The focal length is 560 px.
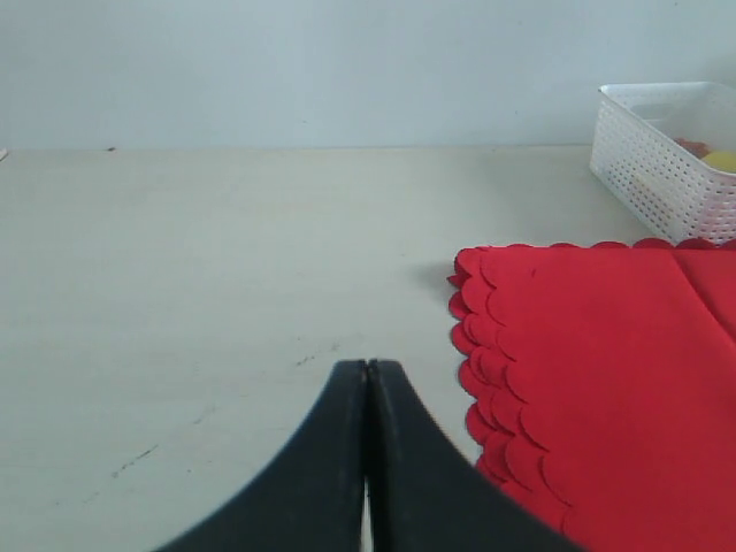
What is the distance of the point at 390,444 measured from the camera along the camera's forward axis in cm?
8.3

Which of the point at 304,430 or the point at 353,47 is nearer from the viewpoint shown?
the point at 304,430

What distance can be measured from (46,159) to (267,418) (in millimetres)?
468

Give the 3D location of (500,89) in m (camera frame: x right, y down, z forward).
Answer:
(0.156, -0.187, 0.657)

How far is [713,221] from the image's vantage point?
47.1 cm

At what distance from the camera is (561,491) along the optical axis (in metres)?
0.30

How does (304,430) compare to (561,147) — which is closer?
(304,430)

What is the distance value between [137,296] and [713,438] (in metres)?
0.41

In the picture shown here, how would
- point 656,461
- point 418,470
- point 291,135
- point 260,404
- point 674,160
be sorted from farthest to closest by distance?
point 291,135
point 674,160
point 260,404
point 656,461
point 418,470

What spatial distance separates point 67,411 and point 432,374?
234 mm

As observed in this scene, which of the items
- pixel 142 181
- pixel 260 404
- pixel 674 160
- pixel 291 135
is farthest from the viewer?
pixel 291 135

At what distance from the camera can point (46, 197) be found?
22.68 inches

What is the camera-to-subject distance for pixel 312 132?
67.3 centimetres

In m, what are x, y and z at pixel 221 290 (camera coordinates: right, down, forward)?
(-0.116, 0.032, 0.457)

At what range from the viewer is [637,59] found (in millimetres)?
648

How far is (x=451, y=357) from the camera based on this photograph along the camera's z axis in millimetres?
397

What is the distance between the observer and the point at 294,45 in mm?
613

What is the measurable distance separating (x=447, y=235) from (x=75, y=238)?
0.34 m

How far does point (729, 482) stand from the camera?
30.9 centimetres

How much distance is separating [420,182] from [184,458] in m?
0.38

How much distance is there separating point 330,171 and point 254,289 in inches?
8.54

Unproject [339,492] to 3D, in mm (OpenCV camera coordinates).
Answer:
(-3, 30, 70)

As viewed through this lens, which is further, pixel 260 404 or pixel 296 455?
pixel 260 404
